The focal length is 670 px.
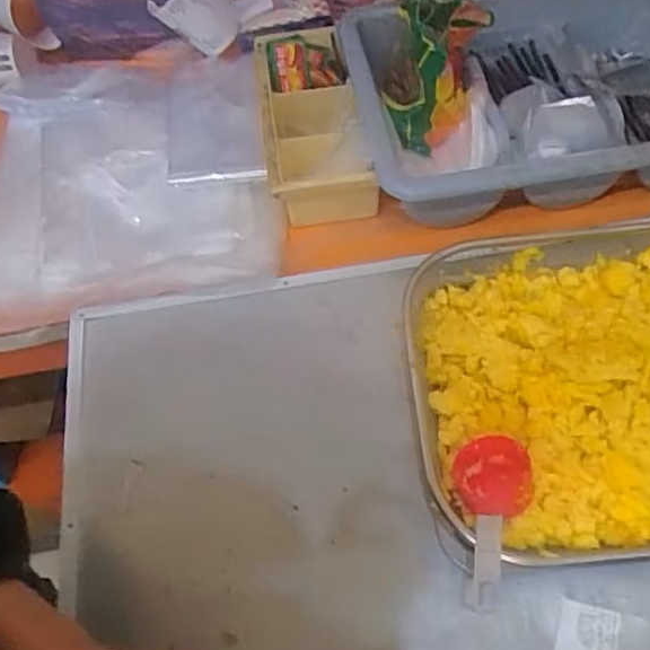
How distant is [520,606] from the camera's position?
0.481m

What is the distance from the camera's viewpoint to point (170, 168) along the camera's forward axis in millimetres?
728

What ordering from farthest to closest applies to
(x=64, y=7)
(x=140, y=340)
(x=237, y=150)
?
(x=64, y=7) → (x=237, y=150) → (x=140, y=340)

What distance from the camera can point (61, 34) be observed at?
837mm

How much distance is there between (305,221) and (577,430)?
344 millimetres

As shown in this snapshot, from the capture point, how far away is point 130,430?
1.916ft

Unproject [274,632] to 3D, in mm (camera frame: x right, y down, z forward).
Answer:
(-36, 224, 489)

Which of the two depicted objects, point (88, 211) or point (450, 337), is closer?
point (450, 337)

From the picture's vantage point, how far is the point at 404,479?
0.537 meters

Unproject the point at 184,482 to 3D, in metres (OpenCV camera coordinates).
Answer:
(-0.116, 0.130, 0.557)

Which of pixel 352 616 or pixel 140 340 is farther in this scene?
pixel 140 340

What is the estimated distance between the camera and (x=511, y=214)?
2.324 ft

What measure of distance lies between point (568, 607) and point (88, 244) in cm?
54.6

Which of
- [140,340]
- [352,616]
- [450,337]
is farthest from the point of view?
[140,340]

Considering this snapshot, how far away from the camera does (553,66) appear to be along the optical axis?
794 mm

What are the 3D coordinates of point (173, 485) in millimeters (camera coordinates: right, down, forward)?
(-125, 132, 556)

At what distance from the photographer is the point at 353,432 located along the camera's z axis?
567mm

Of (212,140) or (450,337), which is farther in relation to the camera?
(212,140)

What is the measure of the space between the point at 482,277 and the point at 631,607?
286mm

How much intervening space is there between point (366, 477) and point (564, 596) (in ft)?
0.562

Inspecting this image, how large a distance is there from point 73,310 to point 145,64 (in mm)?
350

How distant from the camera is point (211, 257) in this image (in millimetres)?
660

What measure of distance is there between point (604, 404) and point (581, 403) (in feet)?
0.058
